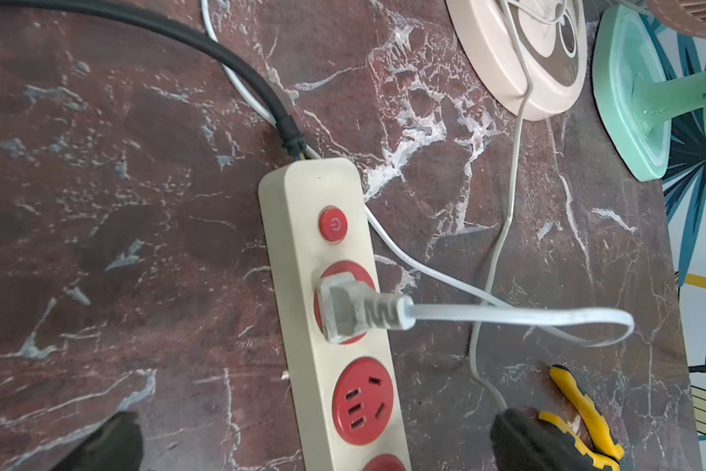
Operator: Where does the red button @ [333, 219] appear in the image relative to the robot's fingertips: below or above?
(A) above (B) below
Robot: A
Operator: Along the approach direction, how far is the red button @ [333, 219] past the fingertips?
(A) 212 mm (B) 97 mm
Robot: B
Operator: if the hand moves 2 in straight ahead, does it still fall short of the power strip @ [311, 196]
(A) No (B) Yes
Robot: B
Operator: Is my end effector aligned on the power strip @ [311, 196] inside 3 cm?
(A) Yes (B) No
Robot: A
